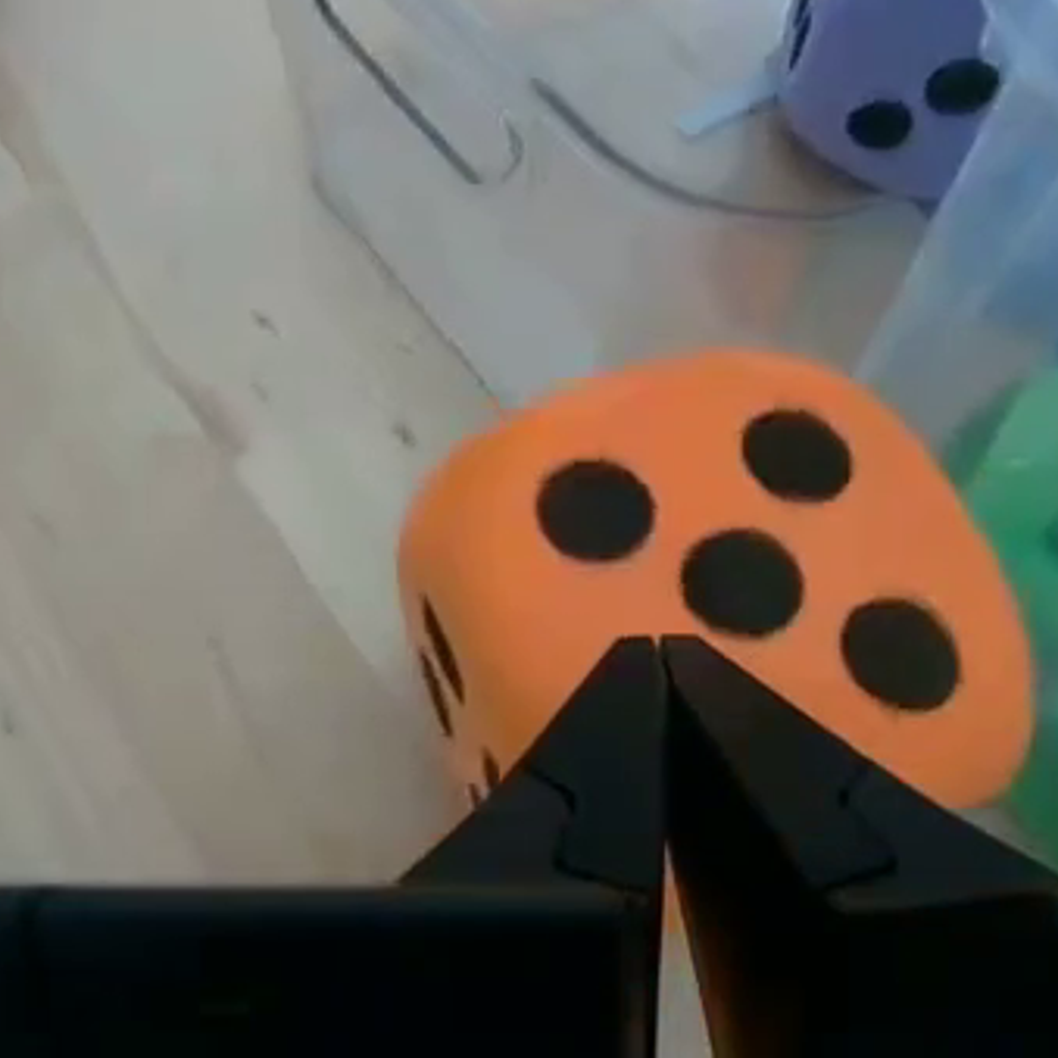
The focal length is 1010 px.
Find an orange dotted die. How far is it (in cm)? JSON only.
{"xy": [706, 497], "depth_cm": 13.8}
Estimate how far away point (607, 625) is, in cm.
12.7
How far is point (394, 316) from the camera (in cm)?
24.5
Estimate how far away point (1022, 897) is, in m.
0.037
